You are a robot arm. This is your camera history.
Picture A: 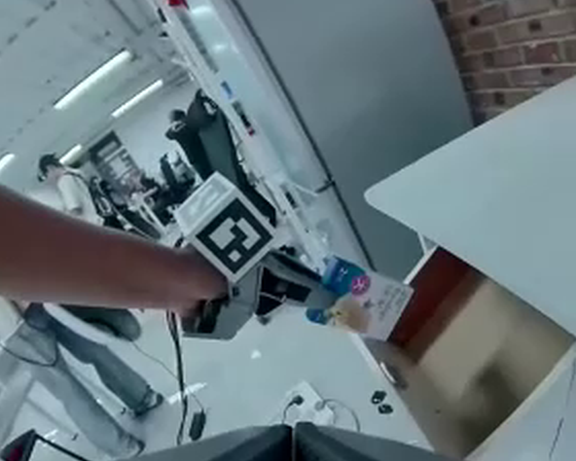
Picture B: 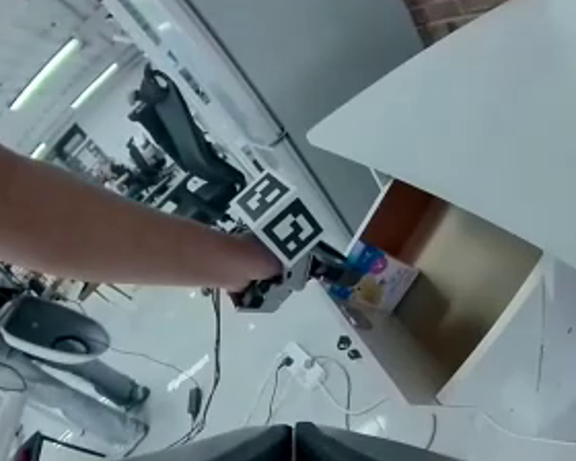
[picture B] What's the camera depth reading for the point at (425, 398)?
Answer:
298 millimetres
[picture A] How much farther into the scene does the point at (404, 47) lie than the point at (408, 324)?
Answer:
243 millimetres
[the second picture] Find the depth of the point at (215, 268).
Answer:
321 millimetres
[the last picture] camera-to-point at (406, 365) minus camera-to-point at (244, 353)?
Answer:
-1055 millimetres
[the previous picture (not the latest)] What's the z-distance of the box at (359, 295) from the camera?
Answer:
375 millimetres
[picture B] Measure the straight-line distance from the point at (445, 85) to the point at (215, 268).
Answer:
357 millimetres
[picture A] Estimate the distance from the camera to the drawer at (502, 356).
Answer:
400 millimetres
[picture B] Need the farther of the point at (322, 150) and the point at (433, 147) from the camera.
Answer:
the point at (322, 150)
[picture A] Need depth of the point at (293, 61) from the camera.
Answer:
750 millimetres
